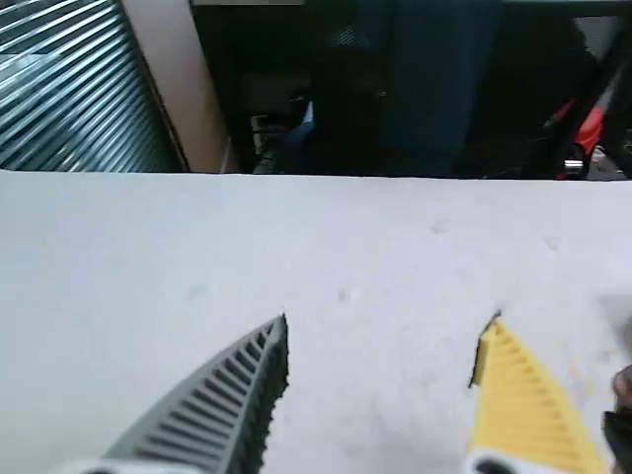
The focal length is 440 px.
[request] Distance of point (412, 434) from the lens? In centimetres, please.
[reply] It's 29.2 cm away.
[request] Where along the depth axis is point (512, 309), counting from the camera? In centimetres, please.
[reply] Looks like 37.1 cm.
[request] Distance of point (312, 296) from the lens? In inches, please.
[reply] The camera is 15.7 in from point (312, 296).
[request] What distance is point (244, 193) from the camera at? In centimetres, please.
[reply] That's 55.3 cm.
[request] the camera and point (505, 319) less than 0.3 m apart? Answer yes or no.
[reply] no
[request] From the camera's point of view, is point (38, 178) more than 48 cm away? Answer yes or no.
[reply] yes
